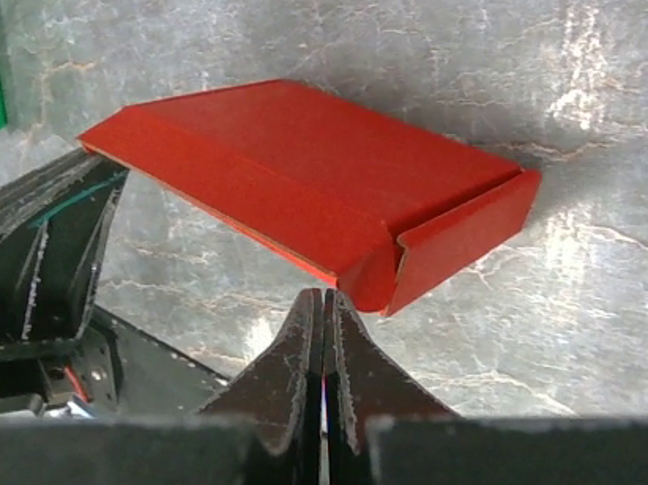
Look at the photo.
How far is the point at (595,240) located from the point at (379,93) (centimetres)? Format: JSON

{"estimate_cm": 9.9}

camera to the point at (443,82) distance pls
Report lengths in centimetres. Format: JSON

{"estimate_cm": 22.5}

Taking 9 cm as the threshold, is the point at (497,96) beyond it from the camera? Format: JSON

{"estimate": true}

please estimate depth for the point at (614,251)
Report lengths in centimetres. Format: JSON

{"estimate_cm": 20.1}

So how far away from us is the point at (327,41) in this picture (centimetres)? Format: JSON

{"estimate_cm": 25.6}

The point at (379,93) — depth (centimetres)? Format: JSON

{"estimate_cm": 24.6}

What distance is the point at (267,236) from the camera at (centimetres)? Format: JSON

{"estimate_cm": 16.3}

